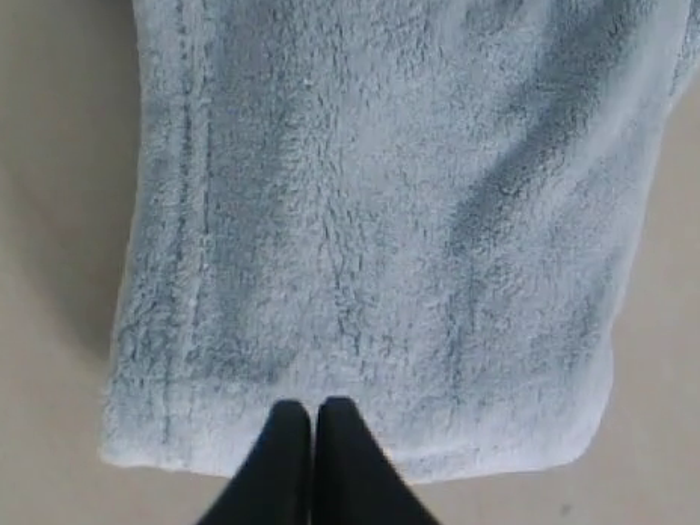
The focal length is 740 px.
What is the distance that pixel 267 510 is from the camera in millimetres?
83

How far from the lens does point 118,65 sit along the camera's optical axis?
0.823 feet

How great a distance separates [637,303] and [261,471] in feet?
0.808

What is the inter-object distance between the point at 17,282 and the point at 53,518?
0.251 feet

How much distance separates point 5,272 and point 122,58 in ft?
0.268

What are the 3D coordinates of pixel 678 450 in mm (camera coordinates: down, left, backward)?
(74, -129, -302)

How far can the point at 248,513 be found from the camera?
0.269 feet

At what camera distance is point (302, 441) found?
10.0 centimetres

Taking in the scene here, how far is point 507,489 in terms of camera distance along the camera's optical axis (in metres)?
0.282

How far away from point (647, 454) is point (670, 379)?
0.031 m

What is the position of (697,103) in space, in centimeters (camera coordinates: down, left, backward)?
(-6.7, -14.5, -32.0)

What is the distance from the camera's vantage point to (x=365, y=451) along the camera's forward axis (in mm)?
99

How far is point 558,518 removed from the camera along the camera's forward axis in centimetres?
28.6

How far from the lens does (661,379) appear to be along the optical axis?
303mm

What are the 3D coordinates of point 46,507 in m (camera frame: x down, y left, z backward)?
(0.079, 0.097, -0.237)

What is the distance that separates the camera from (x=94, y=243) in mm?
245

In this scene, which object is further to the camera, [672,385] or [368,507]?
[672,385]

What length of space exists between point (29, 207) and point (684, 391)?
0.256 m

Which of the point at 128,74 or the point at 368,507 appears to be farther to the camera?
the point at 128,74
